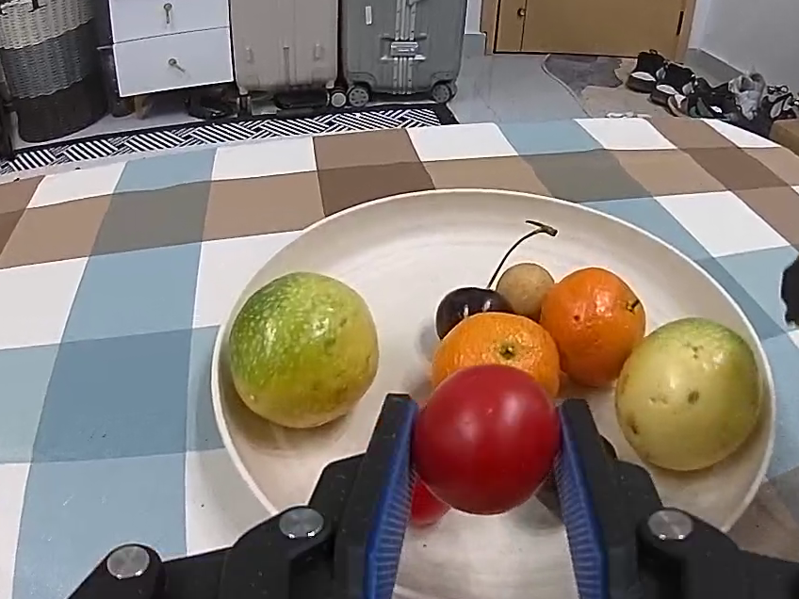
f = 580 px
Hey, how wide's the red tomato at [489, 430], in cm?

2.7 centimeters.

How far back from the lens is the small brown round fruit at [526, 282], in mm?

220 millimeters.

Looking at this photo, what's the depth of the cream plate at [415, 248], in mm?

262 millimeters.

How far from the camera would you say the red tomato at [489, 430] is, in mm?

102 millimeters.

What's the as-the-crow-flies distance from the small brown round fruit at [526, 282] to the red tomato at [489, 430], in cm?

12.1 centimeters.

